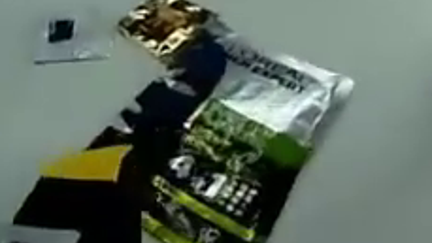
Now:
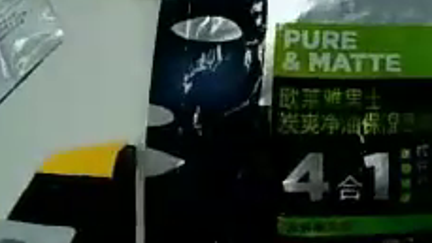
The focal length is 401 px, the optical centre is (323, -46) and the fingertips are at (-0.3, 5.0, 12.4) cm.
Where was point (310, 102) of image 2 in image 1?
[206, 136]
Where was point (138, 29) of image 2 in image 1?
[148, 73]
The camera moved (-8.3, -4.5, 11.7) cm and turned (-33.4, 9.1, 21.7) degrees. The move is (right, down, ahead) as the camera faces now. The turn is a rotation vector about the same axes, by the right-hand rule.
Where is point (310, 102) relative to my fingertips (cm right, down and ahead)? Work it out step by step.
Same point in image 1: (206, 136)
Lens distortion: too large to triangulate
Estimated depth ≈ 12.3 cm
Right of the camera ≈ -0.4 cm
Down from the camera ≈ 4.8 cm
Offset = (right, down, depth) − fingertips = (-0.4, 4.8, 12.3) − (-0.3, 5.0, 12.4) = (-0.1, -0.2, -0.1) cm
Between the fingers? yes
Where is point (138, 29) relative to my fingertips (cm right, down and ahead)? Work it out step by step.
Same point in image 1: (148, 73)
Lens distortion: too large to triangulate
Estimated depth ≈ 13.5 cm
Right of the camera ≈ -6.8 cm
Down from the camera ≈ 2.8 cm
Offset = (right, down, depth) − fingertips = (-6.8, 2.8, 13.5) − (-0.3, 5.0, 12.4) = (-6.5, -2.2, 1.1) cm
Between the fingers? no
